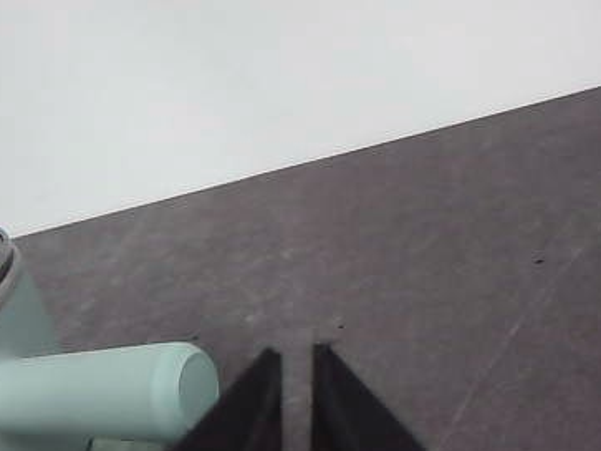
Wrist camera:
| point (475, 413) depth value | 0.36 meters |
| point (401, 176) depth value | 0.65 meters |
| point (267, 363) depth value | 0.11 meters |
